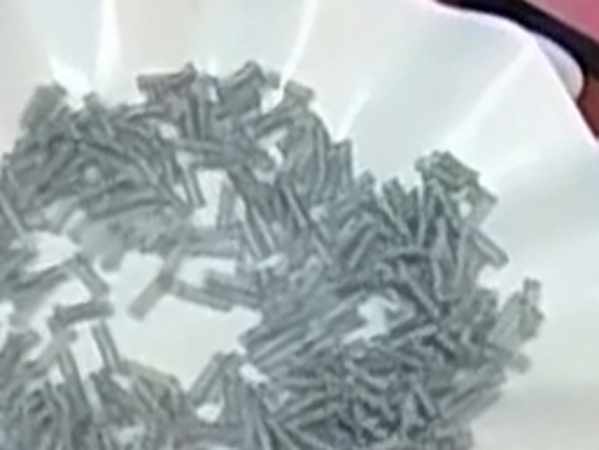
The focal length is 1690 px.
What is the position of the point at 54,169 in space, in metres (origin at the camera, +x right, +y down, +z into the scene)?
(-0.052, -0.012, 0.358)

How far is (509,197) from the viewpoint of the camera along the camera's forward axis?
0.347 meters

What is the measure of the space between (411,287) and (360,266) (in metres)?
0.012

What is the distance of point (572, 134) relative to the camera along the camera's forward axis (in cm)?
35.0

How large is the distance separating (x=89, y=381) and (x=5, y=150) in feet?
0.187

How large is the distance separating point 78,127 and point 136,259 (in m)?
0.034

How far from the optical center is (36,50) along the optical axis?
0.363 m

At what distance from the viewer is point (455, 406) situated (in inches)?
12.86

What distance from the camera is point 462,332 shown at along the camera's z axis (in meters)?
0.332

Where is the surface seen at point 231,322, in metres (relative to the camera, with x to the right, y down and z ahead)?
(-0.014, 0.020, 0.340)

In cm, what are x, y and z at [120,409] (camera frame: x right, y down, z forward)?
(-3.5, 3.6, 33.0)

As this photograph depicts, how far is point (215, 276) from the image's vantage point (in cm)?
34.7

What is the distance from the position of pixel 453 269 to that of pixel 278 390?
0.043 metres

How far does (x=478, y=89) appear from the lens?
359mm

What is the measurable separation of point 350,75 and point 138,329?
74 millimetres

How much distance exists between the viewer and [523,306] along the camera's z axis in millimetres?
333

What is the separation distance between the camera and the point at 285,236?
0.352 metres

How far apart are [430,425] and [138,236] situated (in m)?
0.075
